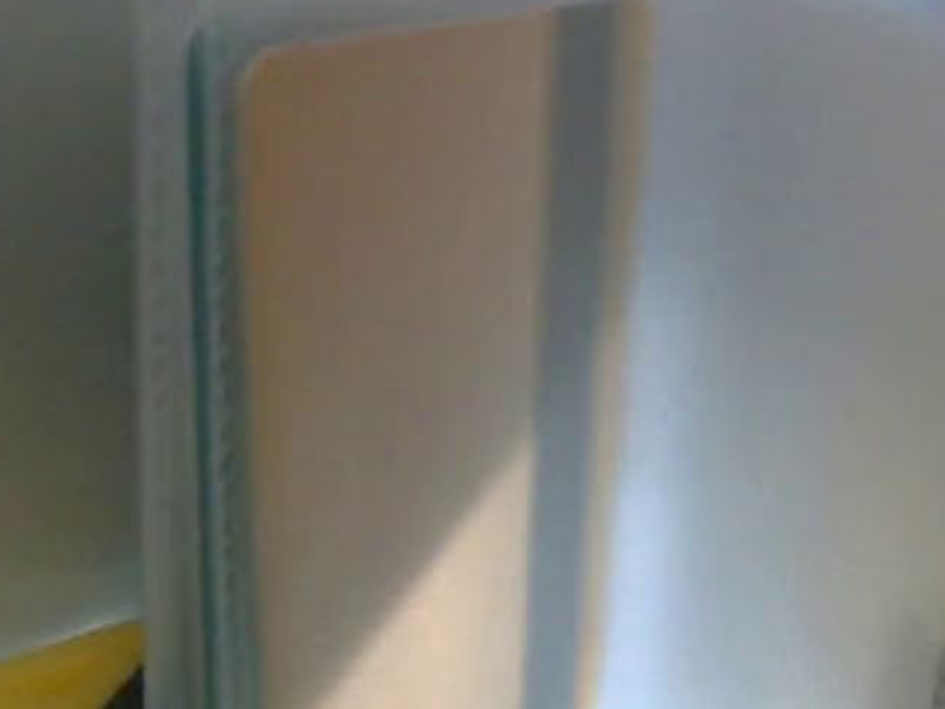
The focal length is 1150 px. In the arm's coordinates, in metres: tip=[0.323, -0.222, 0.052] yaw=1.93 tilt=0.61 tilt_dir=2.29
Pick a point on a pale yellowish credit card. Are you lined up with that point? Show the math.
Pale yellowish credit card: pixel (413, 425)
Going straight down, the gripper lands at: (459, 580)
Error right in the image ≈ -0.005 m
Error up in the image ≈ 0.018 m
Image right, in the arm's axes = (cos(yaw), sin(yaw)) = (cos(1.93), sin(1.93)) = (-0.352, 0.936)
Image up, in the arm's axes = (-sin(yaw), cos(yaw)) = (-0.936, -0.352)
Move = error right * image right + error up * image up = -0.005 * (-0.352, 0.936) + 0.018 * (-0.936, -0.352) = (-0.015, -0.011) m
Goal = tip + move = (0.323, -0.222) + (-0.015, -0.011) = (0.308, -0.233) m
Distance to move = sqrt((-0.015)^2 + (-0.011)^2) = 0.019 m
Lined up (within 0.02 m)? 0.019 < 0.02, so yes
